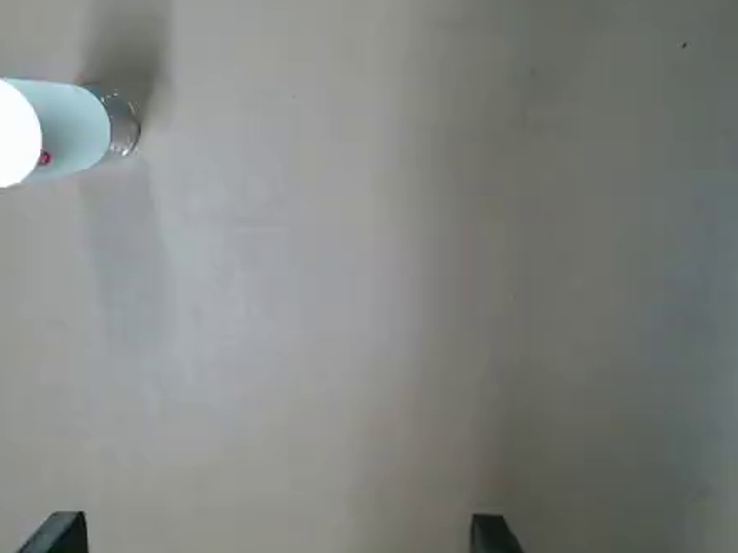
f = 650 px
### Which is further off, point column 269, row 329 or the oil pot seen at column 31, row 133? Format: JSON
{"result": "point column 269, row 329"}

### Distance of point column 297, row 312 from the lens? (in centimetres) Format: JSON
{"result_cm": 56.3}

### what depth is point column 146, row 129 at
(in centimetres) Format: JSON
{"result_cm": 52.1}

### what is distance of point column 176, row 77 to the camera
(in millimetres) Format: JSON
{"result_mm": 512}

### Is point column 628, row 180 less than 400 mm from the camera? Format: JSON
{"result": false}

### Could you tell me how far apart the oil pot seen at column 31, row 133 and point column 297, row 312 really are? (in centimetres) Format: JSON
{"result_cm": 27.1}

